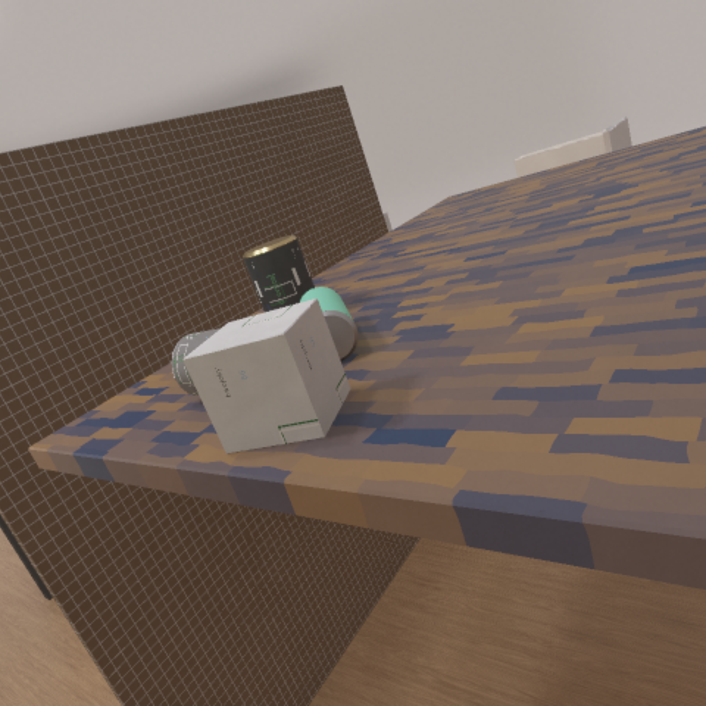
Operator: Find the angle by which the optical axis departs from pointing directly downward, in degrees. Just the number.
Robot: 72
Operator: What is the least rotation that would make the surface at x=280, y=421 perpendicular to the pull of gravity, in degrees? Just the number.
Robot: 90
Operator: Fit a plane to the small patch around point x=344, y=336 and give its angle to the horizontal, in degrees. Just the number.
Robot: 90
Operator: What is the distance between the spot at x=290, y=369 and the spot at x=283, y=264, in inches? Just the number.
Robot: 12.8
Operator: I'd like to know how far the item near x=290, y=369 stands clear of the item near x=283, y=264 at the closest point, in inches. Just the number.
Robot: 8.9
